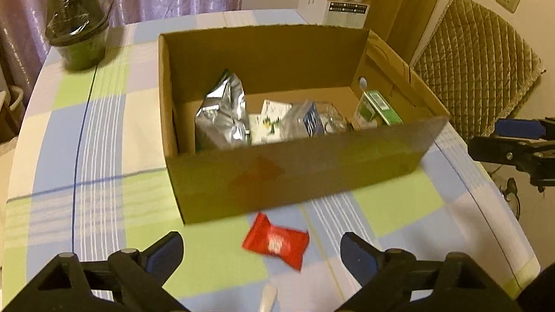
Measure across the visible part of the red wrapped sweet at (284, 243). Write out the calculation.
Physical size ≈ 6.6 cm
Endpoints: (249, 229), (304, 252)
Size in pixels = √((304 - 249)² + (252 - 229)²) = 60 px
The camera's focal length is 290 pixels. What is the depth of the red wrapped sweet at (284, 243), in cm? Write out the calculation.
Distance from the camera = focal length × physical size / size in pixels = 290 × 6.6 / 60 = 31.9 cm
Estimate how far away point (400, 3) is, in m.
0.826
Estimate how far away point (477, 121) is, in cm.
75.9
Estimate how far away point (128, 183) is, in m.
0.336
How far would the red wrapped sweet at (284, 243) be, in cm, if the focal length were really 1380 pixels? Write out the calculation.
Distance from the camera = focal length × physical size / size in pixels = 1380 × 6.6 / 60 = 151.8 cm
